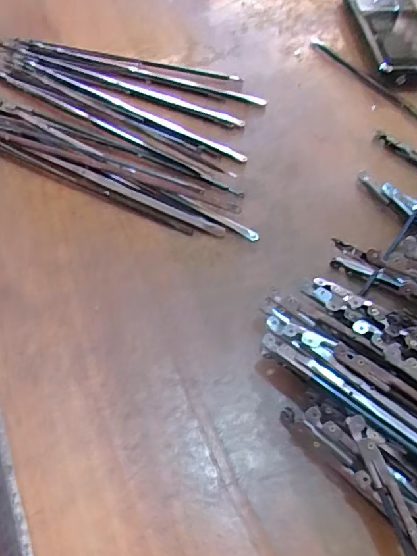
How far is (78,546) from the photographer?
0.20 meters

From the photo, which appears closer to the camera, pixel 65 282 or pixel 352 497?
pixel 352 497

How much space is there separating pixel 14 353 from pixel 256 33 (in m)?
0.30

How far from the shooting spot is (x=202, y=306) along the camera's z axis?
25.6 cm

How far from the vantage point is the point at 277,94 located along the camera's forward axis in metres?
0.35

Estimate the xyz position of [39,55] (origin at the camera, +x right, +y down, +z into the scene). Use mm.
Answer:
(-117, -154, 351)

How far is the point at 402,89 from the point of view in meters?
0.36

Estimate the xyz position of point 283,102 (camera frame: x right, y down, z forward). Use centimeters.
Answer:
(5.2, -12.2, 34.7)

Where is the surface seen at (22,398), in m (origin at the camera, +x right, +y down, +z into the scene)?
(-0.085, 0.055, 0.227)

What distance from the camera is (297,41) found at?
0.39 metres

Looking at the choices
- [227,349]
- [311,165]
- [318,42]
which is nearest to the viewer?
[227,349]

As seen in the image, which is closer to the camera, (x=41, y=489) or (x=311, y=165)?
(x=41, y=489)

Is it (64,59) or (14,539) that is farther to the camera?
(64,59)

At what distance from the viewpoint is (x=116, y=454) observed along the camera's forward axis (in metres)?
0.21

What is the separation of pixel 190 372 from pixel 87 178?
136 mm

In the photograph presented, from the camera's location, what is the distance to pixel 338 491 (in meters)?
0.21

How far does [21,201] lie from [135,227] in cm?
7.1

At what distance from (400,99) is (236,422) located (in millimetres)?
266

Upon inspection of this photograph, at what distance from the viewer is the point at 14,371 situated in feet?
0.77

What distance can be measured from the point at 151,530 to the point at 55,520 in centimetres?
3.9

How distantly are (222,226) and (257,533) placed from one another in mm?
157

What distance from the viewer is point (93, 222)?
0.28m

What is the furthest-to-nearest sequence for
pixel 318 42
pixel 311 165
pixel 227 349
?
pixel 318 42 > pixel 311 165 > pixel 227 349
